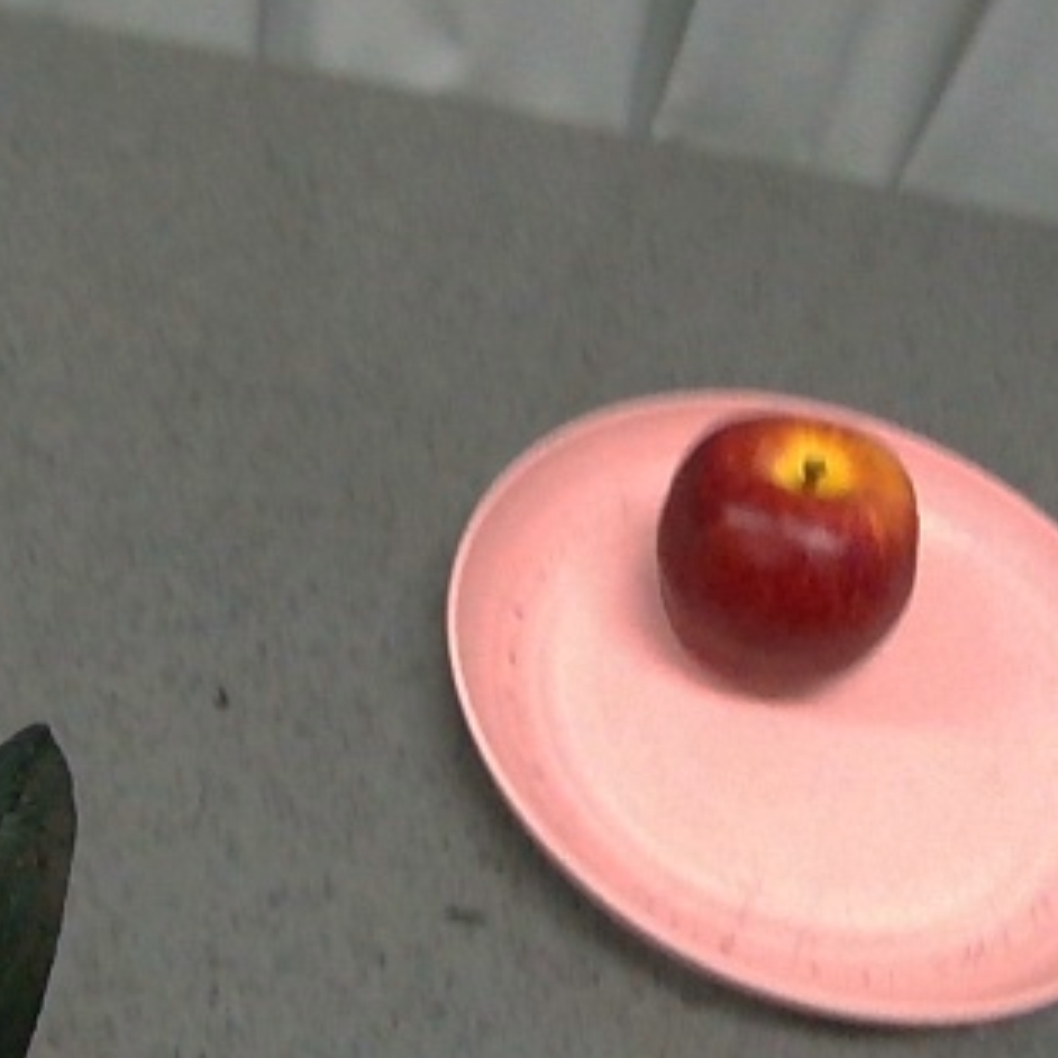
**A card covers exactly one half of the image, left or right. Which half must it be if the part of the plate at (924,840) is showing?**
left

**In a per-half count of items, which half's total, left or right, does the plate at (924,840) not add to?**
left

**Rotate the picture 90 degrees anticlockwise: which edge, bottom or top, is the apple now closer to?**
top

